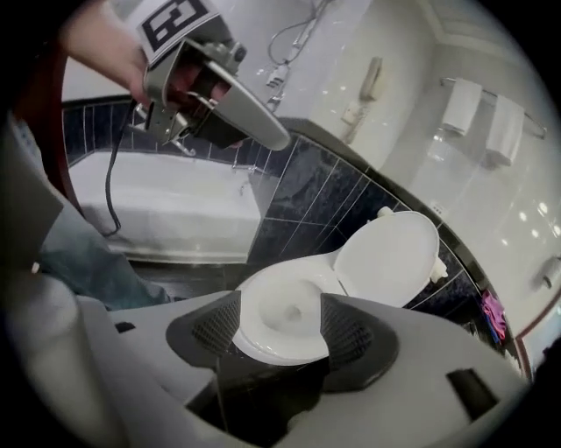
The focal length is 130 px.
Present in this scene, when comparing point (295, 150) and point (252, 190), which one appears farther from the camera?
point (252, 190)

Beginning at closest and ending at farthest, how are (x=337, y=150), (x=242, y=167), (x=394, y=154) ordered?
(x=337, y=150) → (x=394, y=154) → (x=242, y=167)

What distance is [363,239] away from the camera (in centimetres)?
52.7

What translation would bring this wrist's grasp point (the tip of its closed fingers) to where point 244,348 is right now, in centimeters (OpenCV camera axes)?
(-8.9, 26.5, 16.6)

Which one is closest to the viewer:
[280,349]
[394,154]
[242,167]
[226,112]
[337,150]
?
[226,112]

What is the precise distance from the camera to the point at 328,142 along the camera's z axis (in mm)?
466

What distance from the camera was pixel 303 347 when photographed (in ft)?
1.007

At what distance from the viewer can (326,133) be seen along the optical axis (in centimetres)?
43.7

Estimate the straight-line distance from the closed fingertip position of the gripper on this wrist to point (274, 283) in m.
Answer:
0.373

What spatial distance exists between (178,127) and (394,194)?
87.4 centimetres

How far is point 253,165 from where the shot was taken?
88.1 centimetres

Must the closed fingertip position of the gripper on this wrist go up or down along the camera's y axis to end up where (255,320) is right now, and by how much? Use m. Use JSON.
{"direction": "down", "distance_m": 0.206}

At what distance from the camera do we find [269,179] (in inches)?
24.39

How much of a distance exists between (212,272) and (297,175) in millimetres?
727

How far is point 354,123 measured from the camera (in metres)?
0.408

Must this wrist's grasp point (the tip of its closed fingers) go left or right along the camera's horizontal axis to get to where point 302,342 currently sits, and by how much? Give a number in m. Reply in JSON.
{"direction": "right", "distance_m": 0.071}

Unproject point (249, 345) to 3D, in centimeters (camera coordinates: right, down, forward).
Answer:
(-8.4, 30.5, 27.5)

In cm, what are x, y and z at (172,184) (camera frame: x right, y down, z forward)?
(-62.3, -25.3, 61.2)

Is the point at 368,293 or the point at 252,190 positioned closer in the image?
the point at 368,293

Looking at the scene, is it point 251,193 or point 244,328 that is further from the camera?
point 251,193

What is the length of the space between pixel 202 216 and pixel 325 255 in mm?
645

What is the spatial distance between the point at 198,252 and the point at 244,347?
0.599m

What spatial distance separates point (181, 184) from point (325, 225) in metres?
0.941

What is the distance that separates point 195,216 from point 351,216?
910 mm

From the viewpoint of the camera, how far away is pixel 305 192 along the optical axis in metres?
0.622

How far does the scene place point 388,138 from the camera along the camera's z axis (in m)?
0.521

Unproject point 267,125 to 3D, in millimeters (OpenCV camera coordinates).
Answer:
(-12, -88, 97)
